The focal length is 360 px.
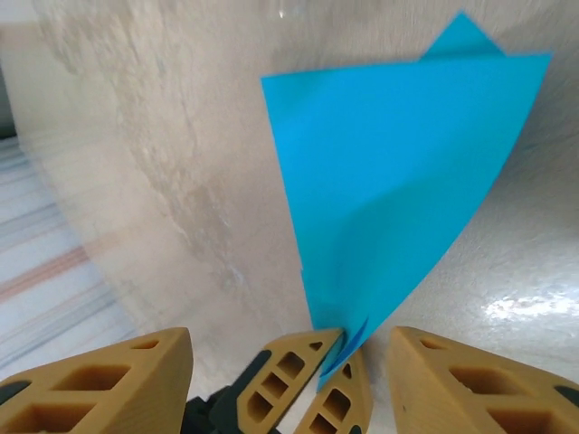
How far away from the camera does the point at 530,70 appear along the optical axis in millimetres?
83

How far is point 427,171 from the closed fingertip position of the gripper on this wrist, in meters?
0.067

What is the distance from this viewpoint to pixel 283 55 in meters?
0.135

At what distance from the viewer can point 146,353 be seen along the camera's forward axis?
76mm

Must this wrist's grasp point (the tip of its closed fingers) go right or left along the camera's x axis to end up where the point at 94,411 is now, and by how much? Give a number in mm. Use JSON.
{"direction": "left", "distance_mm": 31}

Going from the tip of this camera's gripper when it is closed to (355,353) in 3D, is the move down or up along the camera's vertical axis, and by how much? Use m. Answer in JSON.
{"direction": "down", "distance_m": 0.033}

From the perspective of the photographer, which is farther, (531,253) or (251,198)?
(251,198)

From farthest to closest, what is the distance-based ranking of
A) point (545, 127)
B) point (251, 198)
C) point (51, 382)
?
1. point (251, 198)
2. point (545, 127)
3. point (51, 382)

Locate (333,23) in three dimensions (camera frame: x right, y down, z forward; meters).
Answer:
(0.015, -0.062, 0.115)

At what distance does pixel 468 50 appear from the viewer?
0.092 meters

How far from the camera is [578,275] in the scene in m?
0.097

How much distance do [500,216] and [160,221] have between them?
0.891ft

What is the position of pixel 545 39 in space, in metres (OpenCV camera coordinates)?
(0.059, -0.040, 0.080)

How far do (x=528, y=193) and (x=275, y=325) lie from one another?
0.183 m

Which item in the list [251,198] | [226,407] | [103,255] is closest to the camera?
[226,407]

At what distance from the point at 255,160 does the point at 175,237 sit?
0.509ft

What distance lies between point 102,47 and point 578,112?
0.874 ft

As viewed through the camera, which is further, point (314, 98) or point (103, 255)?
point (103, 255)

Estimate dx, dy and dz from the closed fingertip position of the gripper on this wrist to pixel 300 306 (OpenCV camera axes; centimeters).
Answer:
(0.7, 2.0, 11.5)

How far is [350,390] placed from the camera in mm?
161

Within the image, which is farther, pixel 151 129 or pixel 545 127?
pixel 151 129

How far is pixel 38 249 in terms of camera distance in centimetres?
68.2

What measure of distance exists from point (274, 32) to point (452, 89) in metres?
0.071

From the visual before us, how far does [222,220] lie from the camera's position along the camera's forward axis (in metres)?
0.230

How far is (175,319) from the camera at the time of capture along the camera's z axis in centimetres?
42.9

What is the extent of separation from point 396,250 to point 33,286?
74.9 cm

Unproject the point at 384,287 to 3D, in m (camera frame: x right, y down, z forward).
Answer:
(0.041, 0.030, 0.148)
